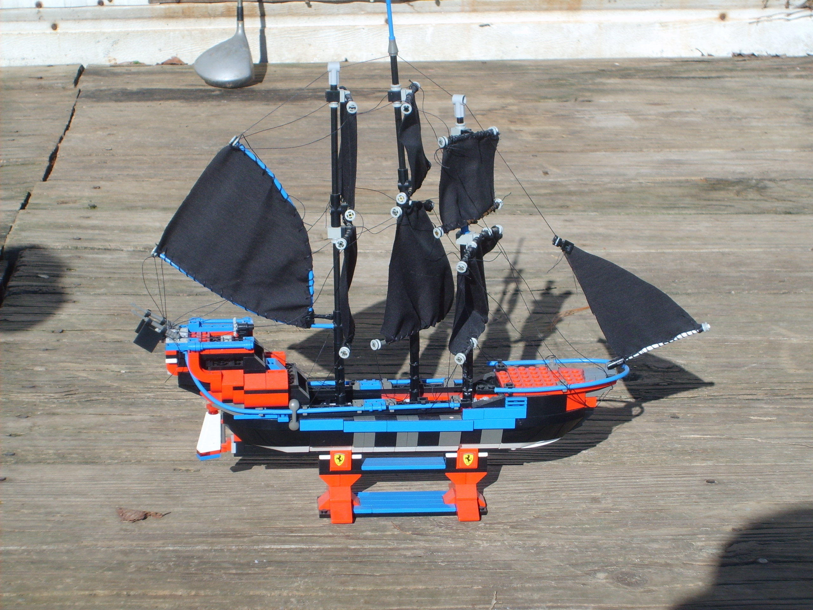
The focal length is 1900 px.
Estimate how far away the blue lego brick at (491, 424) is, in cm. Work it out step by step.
Edges: (473, 424), (515, 423)
Real span ≈ 3.1 cm
Apparent span = sqrt((515 - 473)^2 + (424 - 423)^2) = 42 px
Depth = focal length * real span / apparent span = 1900 * 3.1 / 42 = 140.2 cm
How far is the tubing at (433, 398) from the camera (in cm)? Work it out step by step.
Edges: (187, 367), (627, 376)
Real span ≈ 33.1 cm
Apparent span = sqrt((627 - 187)^2 + (376 - 367)^2) = 440 px
Depth = focal length * real span / apparent span = 1900 * 33.1 / 440 = 142.9 cm
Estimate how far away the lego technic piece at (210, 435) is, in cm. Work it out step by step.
Edges: (208, 410), (204, 460)
Real span ≈ 3.8 cm
Apparent span = sqrt((208 - 204)^2 + (460 - 410)^2) = 50 px
Depth = focal length * real span / apparent span = 1900 * 3.8 / 50 = 144.4 cm
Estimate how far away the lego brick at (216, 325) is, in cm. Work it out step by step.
Edges: (187, 327), (253, 326)
Real span ≈ 5.0 cm
Apparent span = sqrt((253 - 187)^2 + (327 - 326)^2) = 66 px
Depth = focal length * real span / apparent span = 1900 * 5.0 / 66 = 143.9 cm
